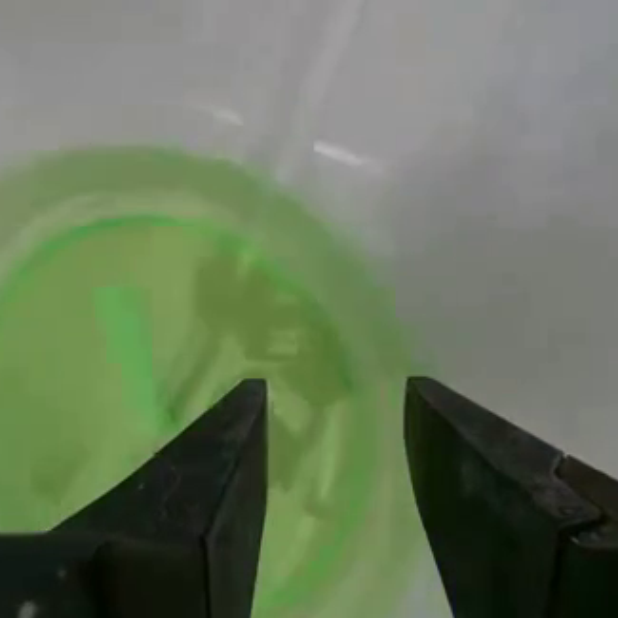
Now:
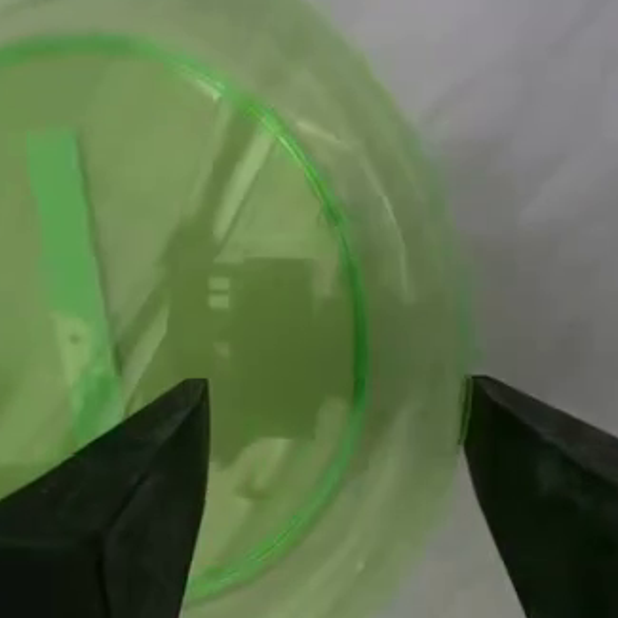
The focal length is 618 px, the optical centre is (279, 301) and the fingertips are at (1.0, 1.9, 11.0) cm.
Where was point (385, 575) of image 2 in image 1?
[389, 587]
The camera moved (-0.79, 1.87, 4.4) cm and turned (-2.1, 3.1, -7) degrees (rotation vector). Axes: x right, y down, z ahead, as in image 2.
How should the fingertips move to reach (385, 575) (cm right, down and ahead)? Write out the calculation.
Same point in image 1: (389, 587)
Lens distortion: small
Corrected for the turn = (389, 587) rotated by (2.1, -3.1, 7) degrees = (320, 567)
Shift in x = 320 − 385 = -65 px
Pixels from centre = 320 − 279 = 41 px
Depth = (focal length × move right − pixels from centre × move ahead) ÷ shift = (618 × (-0.79) − 41 × 4.4) ÷ (-65) = (-488.22 − 180.4) ÷ (-65) = -668.62 ÷ (-65) = 10.3 cm
Right of the camera = (x − centre x) × depth ÷ focal length = (385 − 279) × 10.3 ÷ 618 = 1.8 cm
Down from the camera = (y − centre y) × depth ÷ focal length = (575 − 301) × 10.3 ÷ 618 = 4.6 cm
From the fingertips = (right, down, depth) − fingertips = (1.8, 4.6, 10.3) − (1.0, 1.9, 11.0) = (0.8, 2.7, -0.7) cm
Would closing now pinch that exact spot? no
